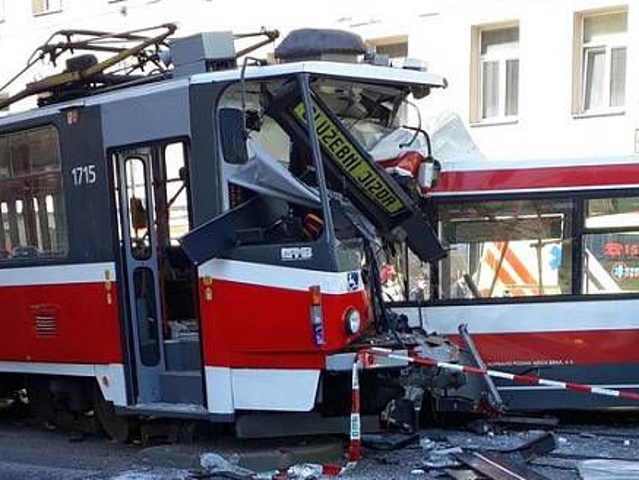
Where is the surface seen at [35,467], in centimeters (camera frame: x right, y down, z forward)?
(-247, 198, 775)

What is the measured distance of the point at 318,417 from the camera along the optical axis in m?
7.46

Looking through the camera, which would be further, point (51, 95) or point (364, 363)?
point (51, 95)

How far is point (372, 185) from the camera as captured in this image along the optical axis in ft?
25.5

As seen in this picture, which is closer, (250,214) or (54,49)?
(250,214)

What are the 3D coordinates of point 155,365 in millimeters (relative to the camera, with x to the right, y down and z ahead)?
(-1437, 1100, 7855)

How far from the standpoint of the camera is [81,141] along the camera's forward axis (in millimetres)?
8090

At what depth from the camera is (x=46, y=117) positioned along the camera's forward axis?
8358 millimetres

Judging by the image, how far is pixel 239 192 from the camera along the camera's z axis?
7215 millimetres

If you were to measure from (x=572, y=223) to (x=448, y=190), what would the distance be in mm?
1273

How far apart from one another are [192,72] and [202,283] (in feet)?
5.74

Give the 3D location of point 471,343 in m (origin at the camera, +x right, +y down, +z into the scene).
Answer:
(1.50, 1.02, 8.79)

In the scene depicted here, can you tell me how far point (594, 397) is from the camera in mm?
8674

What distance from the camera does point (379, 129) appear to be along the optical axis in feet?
27.4

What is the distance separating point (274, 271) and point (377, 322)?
1356 millimetres

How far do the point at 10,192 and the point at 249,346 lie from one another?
128 inches

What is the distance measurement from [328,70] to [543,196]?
290 cm

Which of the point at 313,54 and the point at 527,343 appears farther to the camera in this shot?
the point at 527,343

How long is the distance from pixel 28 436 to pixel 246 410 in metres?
3.17

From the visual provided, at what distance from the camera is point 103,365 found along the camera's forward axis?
8.05m

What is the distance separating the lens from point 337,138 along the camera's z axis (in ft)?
24.1
